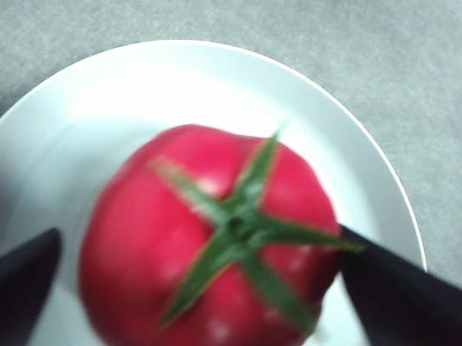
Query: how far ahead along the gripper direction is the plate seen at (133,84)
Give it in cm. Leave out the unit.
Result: 7.0
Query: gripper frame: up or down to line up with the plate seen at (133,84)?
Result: up
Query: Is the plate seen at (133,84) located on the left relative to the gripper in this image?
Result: yes
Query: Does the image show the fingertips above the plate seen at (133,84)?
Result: no
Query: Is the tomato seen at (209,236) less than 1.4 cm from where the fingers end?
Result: no
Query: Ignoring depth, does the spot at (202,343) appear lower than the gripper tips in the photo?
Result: yes
